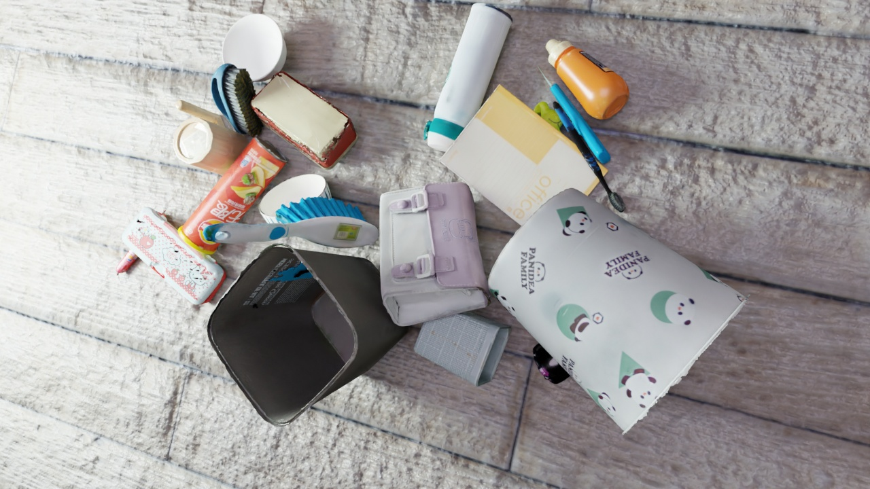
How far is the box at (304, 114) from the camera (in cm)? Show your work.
Opposite edges: (263, 87), (347, 151)
Physical span across the line of sight: about 17.3 cm
Apparent span = sqrt((347 - 263)^2 + (151 - 87)^2) = 106 px
Focal length: about 620 px
Distance = focal length * physical span / apparent span = 620 * 17.3 / 106 = 101.2 cm
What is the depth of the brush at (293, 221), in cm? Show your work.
Opposite edges: (203, 229), (378, 236)
Physical span across the line of sight: about 24.8 cm
Apparent span = sqrt((378 - 203)^2 + (236 - 229)^2) = 175 px
Distance = focal length * physical span / apparent span = 620 * 24.8 / 175 = 87.9 cm
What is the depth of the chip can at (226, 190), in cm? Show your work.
Opposite edges: (272, 146), (190, 246)
Physical span across the line of sight: about 22.2 cm
Apparent span = sqrt((272 - 190)^2 + (246 - 146)^2) = 129 px
Distance = focal length * physical span / apparent span = 620 * 22.2 / 129 = 106.7 cm
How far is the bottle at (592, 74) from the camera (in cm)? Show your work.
Opposite edges: (548, 40), (619, 111)
Physical span across the line of sight: about 14.7 cm
Apparent span = sqrt((619 - 548)^2 + (111 - 40)^2) = 100 px
Distance = focal length * physical span / apparent span = 620 * 14.7 / 100 = 91.1 cm
